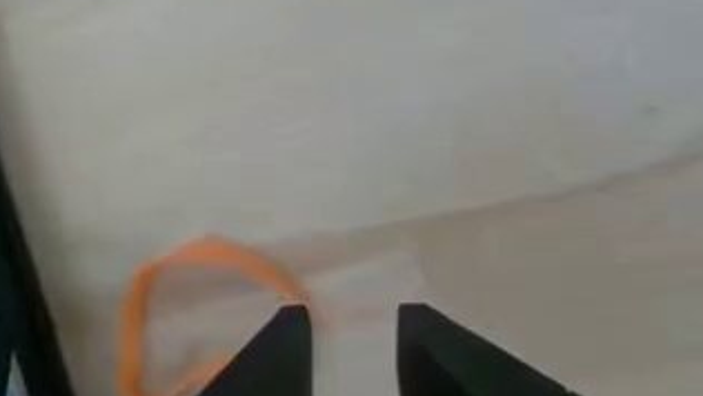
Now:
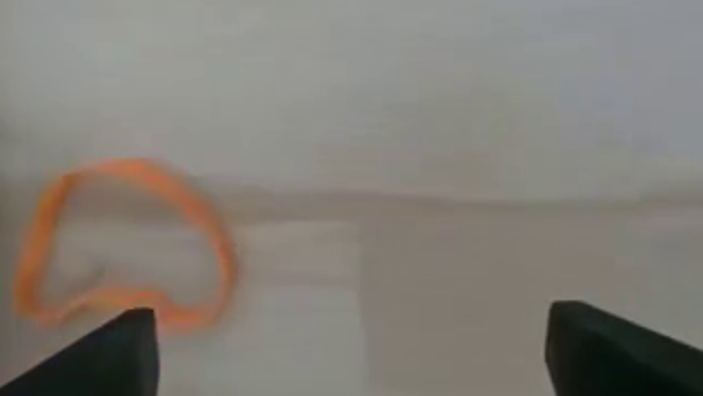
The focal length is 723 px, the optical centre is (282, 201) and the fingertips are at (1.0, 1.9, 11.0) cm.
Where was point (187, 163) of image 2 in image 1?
[247, 233]
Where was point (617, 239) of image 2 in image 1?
[662, 196]
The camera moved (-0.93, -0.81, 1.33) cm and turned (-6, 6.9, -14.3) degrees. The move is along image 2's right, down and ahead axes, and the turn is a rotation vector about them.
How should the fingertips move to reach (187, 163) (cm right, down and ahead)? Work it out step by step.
In image 1: (247, 233)
Lens distortion: small
Corrected for the turn = (247, 233) rotated by (6, -6.9, 14.3) degrees = (162, 137)
Disparity in y = 137 - 163 = -26 px
Pixels from centre = 137 - 201 = -64 px
Depth = (focal length * move down - pixels from centre * move ahead) / disparity = (723 * (-0.81) - (-64) * 1.33) / (-26) = (-585.63 - (-85.12)) / (-26) = -500.51 / (-26) = 19.3 cm
Right of the camera = (x - centre x) * depth / focal length = (187 - 282) * 19.3 / 723 = -2.5 cm
Down from the camera = (y - centre y) * depth / focal length = (163 - 201) * 19.3 / 723 = -1.0 cm
From the fingertips = (right, down, depth) - fingertips = (-2.5, -1.0, 19.3) - (1.0, 1.9, 11.0) = (-3.5, -2.9, 8.3) cm
Would the fingertips close on that exact spot? no
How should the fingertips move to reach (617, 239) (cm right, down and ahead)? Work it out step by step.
In image 1: (662, 196)
Lens distortion: small
Corrected for the turn = (662, 196) rotated by (6, -6.9, 14.3) degrees = (557, 202)
Disparity in x = 557 - 617 = -60 px
Pixels from centre = 557 - 282 = 275 px
Depth = (focal length * move right - pixels from centre * move ahead) / disparity = (723 * (-0.93) - 275 * 1.33) / (-60) = (-672.39 - 365.75) / (-60) = -1038.14 / (-60) = 17.3 cm
Right of the camera = (x - centre x) * depth / focal length = (617 - 282) * 17.3 / 723 = 8.0 cm
Down from the camera = (y - centre y) * depth / focal length = (239 - 201) * 17.3 / 723 = 0.9 cm
From the fingertips = (right, down, depth) - fingertips = (8.0, 0.9, 17.3) - (1.0, 1.9, 11.0) = (7.0, -1.0, 6.3) cm
Would the fingertips close on that exact spot? no
